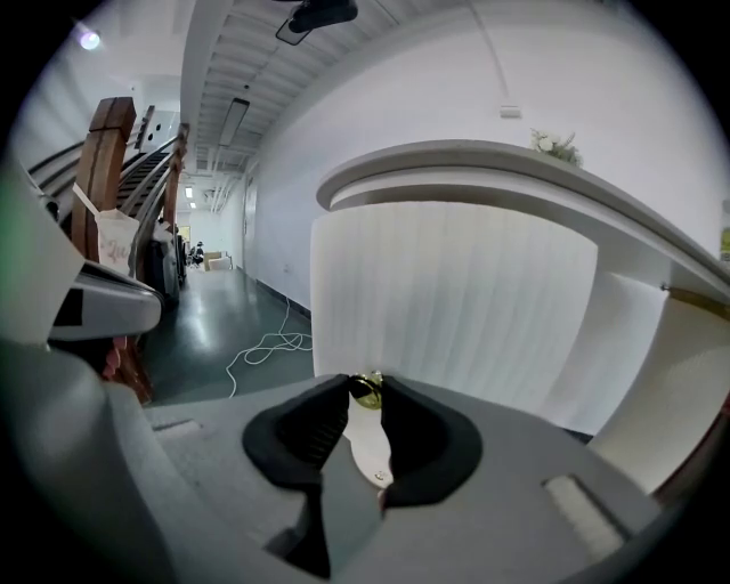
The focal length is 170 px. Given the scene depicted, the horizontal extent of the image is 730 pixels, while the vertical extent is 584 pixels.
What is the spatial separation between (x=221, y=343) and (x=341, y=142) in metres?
1.613

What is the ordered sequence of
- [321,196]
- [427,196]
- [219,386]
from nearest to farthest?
[427,196] < [321,196] < [219,386]

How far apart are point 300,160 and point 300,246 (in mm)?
807

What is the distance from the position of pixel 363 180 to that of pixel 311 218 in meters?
1.249

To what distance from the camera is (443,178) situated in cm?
11.5

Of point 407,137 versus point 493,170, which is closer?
point 493,170

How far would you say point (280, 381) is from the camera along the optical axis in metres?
0.763

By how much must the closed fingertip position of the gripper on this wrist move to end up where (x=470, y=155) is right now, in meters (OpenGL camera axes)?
(0.079, 0.148, 0.017)

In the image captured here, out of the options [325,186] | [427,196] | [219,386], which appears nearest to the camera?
[427,196]

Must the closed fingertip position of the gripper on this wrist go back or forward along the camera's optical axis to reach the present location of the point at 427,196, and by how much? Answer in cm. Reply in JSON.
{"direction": "forward", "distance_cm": 3.4}

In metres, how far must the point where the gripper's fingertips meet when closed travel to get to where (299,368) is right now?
0.931

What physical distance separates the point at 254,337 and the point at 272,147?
232.4 cm

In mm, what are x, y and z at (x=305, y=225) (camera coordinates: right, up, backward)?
(-504, 549, -1317)

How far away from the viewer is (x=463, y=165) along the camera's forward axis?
0.101 m

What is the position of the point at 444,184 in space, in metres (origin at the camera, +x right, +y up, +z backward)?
(0.063, 0.087, -0.118)

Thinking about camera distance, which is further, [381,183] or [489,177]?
[381,183]

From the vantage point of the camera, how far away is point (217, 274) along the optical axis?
3.098 meters

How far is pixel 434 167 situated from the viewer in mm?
113

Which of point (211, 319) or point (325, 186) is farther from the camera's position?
point (211, 319)

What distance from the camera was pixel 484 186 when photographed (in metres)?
0.104

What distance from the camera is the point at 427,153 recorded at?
0.332 feet

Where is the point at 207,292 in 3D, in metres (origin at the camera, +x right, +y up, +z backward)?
(-2.269, -0.009, -1.932)

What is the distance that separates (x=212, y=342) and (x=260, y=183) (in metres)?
2.214

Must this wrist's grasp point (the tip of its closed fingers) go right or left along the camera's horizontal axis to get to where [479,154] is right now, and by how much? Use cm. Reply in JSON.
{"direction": "right", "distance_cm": 8.4}

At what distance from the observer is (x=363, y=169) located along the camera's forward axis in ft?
0.457

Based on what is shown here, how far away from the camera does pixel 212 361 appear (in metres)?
0.791

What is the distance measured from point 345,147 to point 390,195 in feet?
3.792
